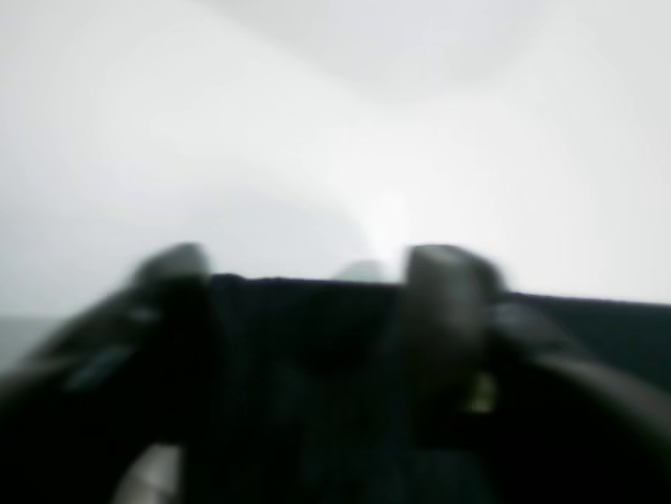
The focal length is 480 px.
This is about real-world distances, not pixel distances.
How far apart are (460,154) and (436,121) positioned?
0.035 ft

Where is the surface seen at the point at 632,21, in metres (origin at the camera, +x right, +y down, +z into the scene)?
(0.082, -0.063, 0.138)

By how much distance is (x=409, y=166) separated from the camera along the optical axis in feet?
0.41

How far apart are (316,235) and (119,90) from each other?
0.06 metres

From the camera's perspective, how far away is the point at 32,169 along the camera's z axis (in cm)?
11.1

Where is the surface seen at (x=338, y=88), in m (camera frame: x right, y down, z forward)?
(0.000, -0.041, 0.124)

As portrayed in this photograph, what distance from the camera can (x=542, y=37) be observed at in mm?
134

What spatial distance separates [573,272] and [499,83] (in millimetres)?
54

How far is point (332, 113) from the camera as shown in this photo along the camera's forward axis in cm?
12.3

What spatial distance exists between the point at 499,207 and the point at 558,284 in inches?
1.02

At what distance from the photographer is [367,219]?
0.12 meters

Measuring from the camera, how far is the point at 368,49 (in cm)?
12.6

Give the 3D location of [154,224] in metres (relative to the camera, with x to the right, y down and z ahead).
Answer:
(-0.044, -0.007, 0.114)

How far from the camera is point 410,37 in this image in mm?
128

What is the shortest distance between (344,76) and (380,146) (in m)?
0.02

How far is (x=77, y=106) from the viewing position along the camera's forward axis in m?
0.11

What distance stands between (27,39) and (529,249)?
0.14 metres

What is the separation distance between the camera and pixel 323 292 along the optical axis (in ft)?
0.36
